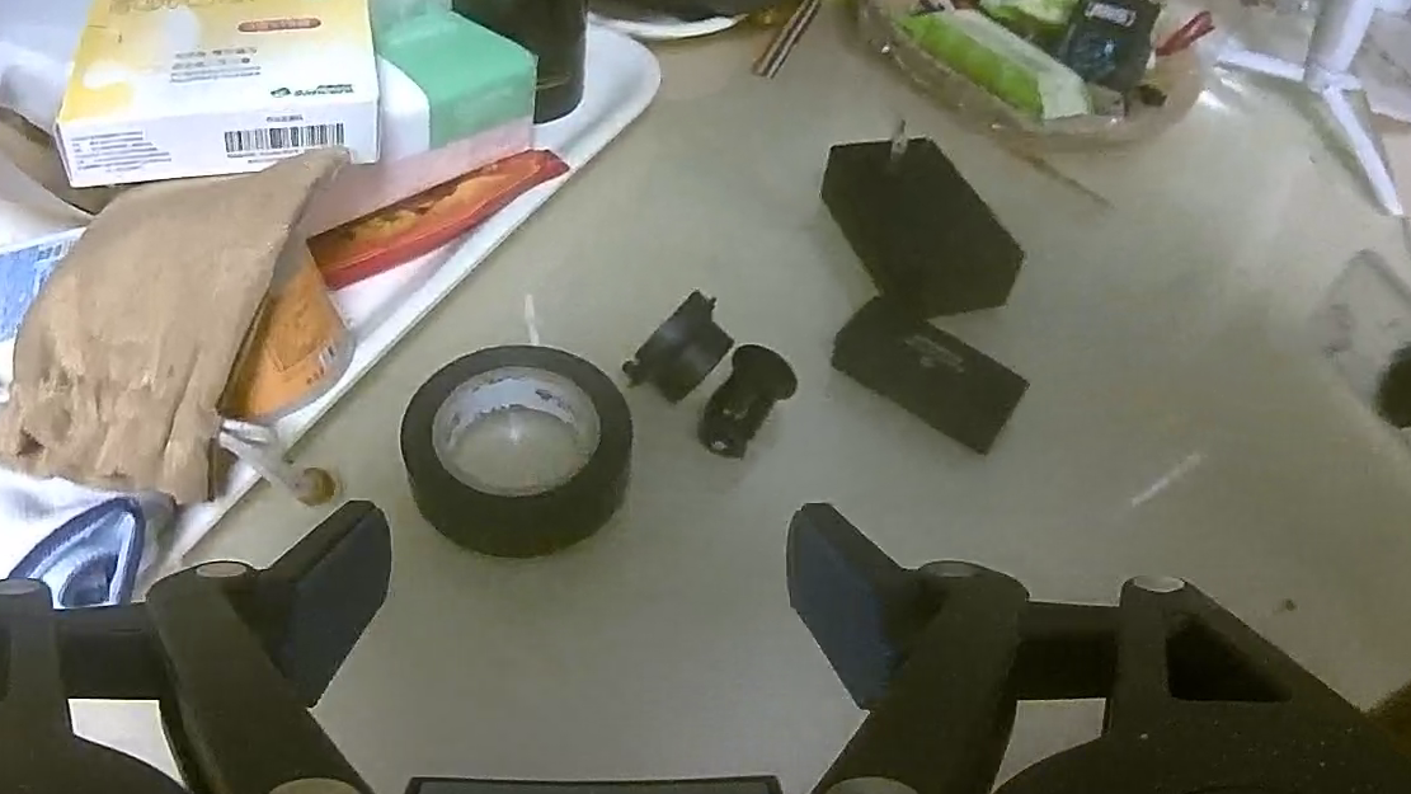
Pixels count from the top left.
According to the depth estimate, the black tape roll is 0.274 m from the camera.
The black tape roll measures 0.071 m across.
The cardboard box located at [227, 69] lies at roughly 0.298 m from the camera.
